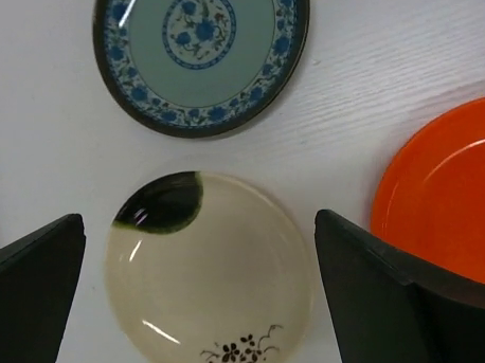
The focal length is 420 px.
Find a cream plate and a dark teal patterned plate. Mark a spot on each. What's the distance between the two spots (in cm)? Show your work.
Cream plate: pixel (210, 280), depth ≈ 29.7 cm
Dark teal patterned plate: pixel (201, 11), depth ≈ 28.5 cm
Offset across the image ≈ 18.7 cm
Depth offset = 29.7 − 28.5 = 1.2 cm
Straight-line distance = √(offset across the image² + depth offset²) = √(18.7² + 1.2²) = 18.7 cm
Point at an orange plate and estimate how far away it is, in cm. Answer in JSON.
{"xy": [462, 201], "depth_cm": 23.4}
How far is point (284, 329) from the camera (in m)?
0.277
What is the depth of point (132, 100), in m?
0.298
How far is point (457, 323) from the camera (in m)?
0.062
